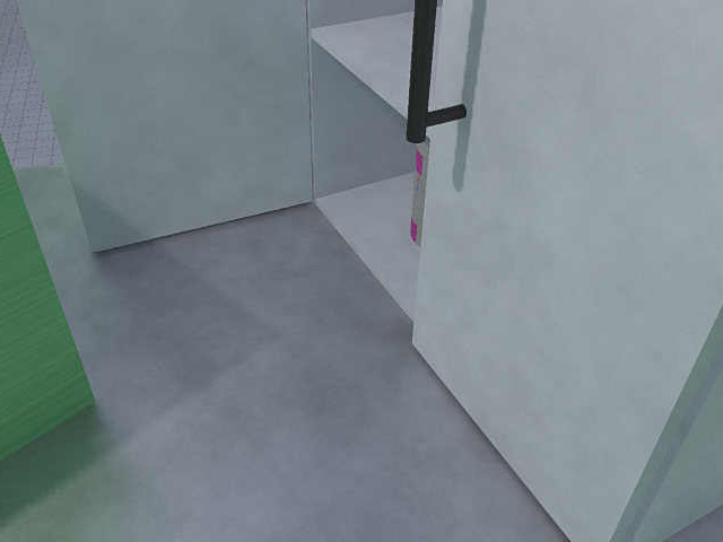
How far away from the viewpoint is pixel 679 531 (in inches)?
16.99

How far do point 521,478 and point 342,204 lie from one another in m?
0.327

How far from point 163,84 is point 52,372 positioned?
0.240m

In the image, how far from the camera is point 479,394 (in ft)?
1.550

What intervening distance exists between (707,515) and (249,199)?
0.454m

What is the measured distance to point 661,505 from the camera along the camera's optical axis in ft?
1.237

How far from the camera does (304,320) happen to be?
0.570m

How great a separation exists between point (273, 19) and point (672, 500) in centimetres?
44.9

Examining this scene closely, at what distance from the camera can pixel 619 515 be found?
1.215ft

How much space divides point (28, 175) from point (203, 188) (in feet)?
0.719

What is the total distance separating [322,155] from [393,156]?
0.082m

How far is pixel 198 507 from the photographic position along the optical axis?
441 millimetres

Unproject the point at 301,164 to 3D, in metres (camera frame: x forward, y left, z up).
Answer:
(0.662, 0.057, 0.101)

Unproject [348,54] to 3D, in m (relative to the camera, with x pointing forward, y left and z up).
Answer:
(0.543, 0.010, 0.168)

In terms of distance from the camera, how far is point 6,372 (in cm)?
43.6

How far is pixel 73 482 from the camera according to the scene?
45.4 centimetres

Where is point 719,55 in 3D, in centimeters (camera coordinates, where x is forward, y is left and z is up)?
(24.0, -12.4, 7.5)

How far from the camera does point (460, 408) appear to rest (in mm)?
503
